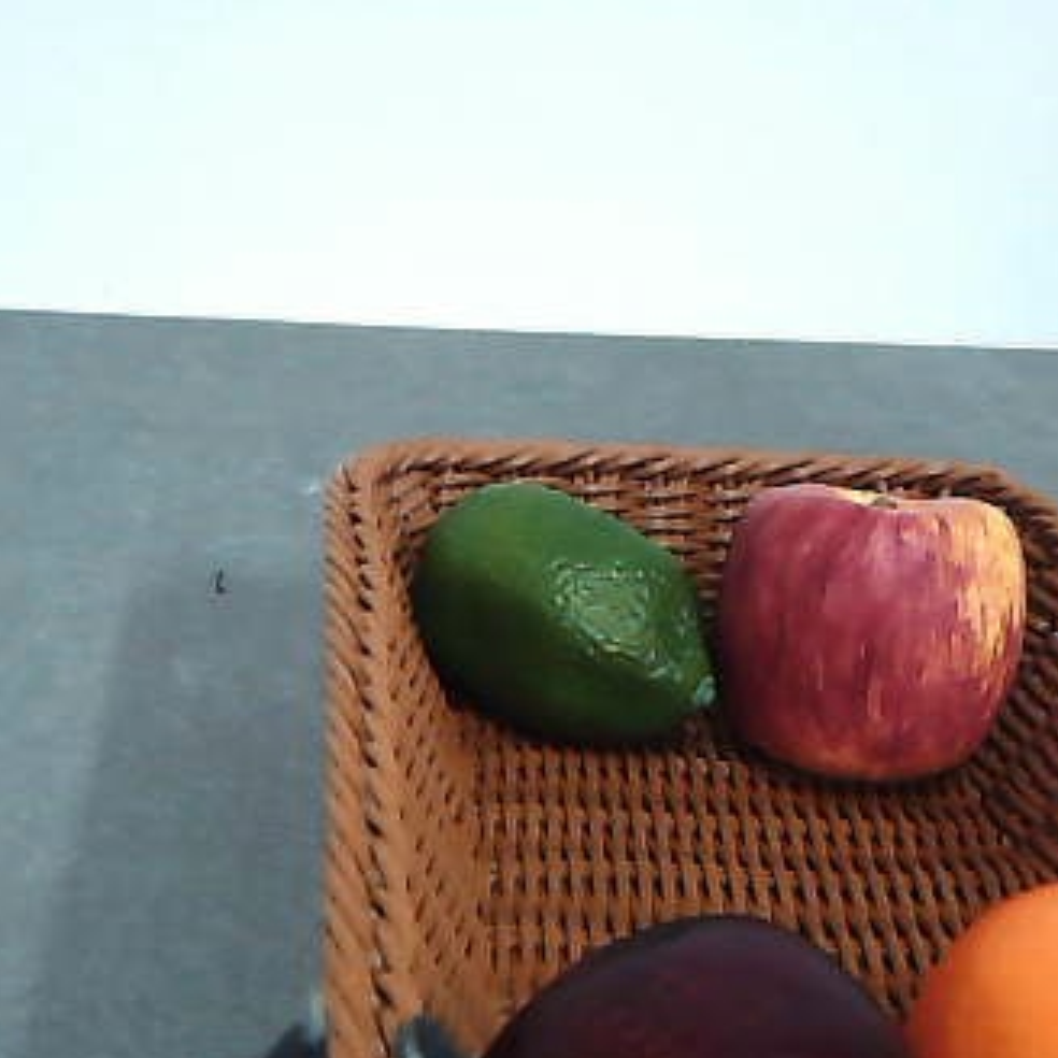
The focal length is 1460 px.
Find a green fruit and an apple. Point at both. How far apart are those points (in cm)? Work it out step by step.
Green fruit: at (562, 620), depth ≈ 35.2 cm
Apple: at (869, 611), depth ≈ 33.1 cm
Difference across the image ≈ 6.6 cm
Depth difference = 35.2 - 33.1 = 2.1 cm
Straight-line distance = √(difference across the image² + depth difference²) = √(6.6² + 2.1²) = 6.9 cm
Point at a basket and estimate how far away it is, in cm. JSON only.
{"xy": [488, 853], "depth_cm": 33.7}
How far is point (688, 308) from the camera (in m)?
0.71
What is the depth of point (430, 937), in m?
0.25
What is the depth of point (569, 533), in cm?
36.1
